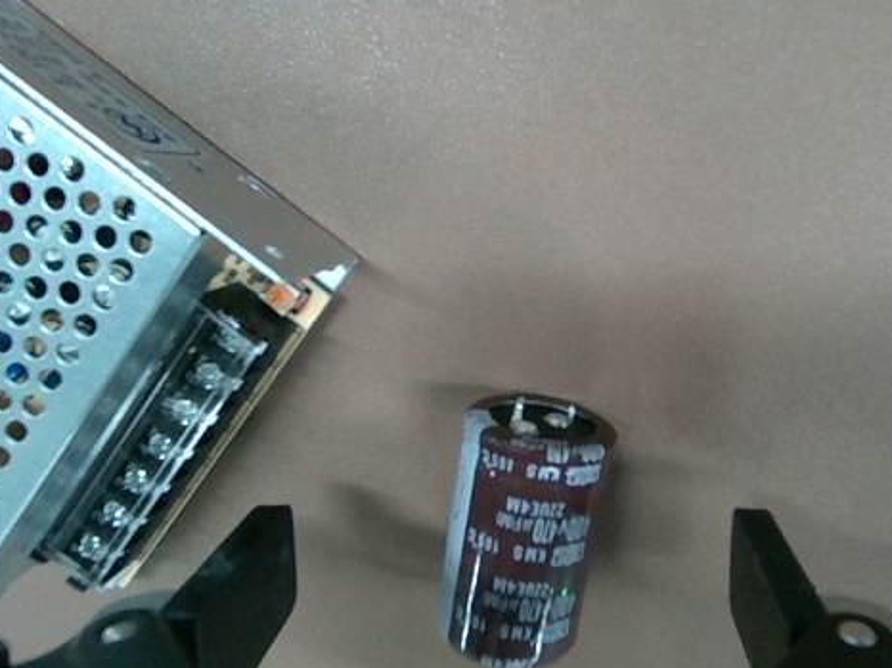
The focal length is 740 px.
For the tool to point directly at the electrolytic capacitor at <521, 534>, does it move up or down in the camera picture?
up

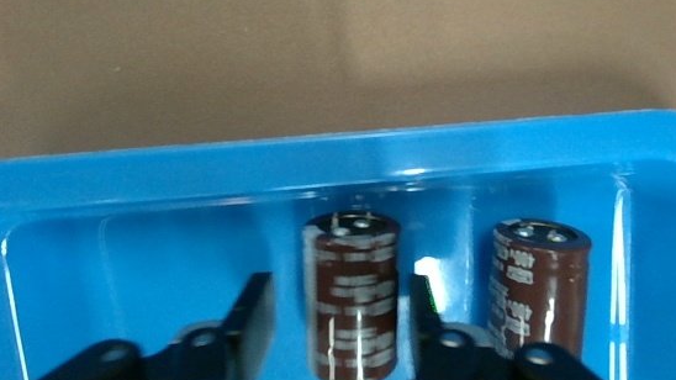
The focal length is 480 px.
For the tool to point directly at the capacitor at <354, 312>, does it move up or down in the camera picture?
up

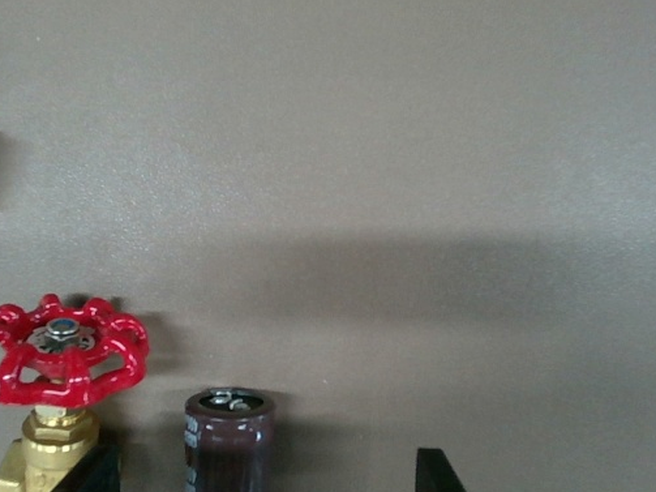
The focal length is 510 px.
For the tool to point directly at the red-handled brass valve at <52, 354>, does it move up or down in the camera picture?
up

